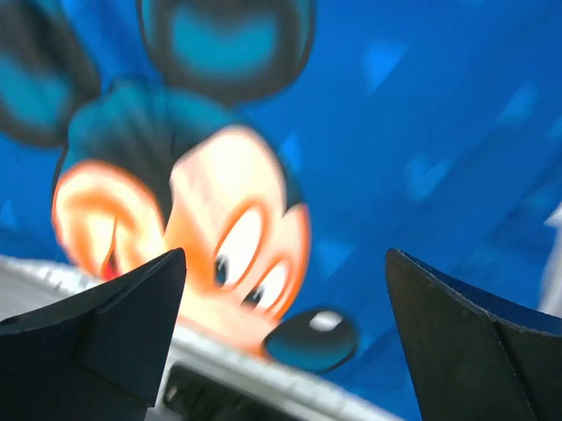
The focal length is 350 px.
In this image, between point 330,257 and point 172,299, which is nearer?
point 172,299

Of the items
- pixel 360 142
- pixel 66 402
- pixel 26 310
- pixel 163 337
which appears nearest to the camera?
pixel 66 402

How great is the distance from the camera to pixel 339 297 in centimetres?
31.4

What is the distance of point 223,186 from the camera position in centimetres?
32.1

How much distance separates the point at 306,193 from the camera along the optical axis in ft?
1.015

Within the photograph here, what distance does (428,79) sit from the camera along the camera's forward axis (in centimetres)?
28.6

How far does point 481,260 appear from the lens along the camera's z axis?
32.4 centimetres

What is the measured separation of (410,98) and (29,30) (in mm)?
369

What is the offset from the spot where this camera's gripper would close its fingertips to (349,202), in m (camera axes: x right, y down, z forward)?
(0.056, -0.030, 0.159)

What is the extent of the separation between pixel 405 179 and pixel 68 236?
349 mm

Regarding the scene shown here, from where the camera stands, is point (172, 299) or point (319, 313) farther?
point (319, 313)

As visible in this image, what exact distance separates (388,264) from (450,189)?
0.632 feet

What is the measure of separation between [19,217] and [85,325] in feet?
1.279

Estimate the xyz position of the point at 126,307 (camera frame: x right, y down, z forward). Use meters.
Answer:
(-0.045, 0.025, 0.095)

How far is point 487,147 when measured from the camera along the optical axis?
0.974ft

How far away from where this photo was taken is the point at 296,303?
32.0 centimetres

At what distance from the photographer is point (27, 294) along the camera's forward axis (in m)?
0.477

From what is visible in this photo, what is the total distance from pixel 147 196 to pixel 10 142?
165 millimetres

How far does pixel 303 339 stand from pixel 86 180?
10.65 inches

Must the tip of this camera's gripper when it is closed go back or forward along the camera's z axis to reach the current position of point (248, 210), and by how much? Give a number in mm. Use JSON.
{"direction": "forward", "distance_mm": 169}

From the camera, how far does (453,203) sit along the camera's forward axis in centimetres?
30.8

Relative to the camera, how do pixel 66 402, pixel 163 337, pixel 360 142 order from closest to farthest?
1. pixel 66 402
2. pixel 163 337
3. pixel 360 142

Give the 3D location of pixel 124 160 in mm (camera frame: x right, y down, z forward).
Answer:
(-162, -55, 340)

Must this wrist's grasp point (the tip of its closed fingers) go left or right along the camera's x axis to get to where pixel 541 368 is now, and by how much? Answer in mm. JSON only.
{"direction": "right", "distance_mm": 45}

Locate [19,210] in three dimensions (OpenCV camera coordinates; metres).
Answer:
(-0.293, -0.007, 0.372)

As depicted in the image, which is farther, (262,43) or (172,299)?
(262,43)

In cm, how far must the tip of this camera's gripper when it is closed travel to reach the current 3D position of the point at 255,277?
18.1
